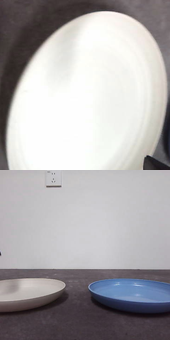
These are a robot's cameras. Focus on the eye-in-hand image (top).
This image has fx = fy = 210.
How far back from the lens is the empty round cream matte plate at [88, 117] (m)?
0.225

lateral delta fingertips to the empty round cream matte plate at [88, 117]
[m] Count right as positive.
+0.023

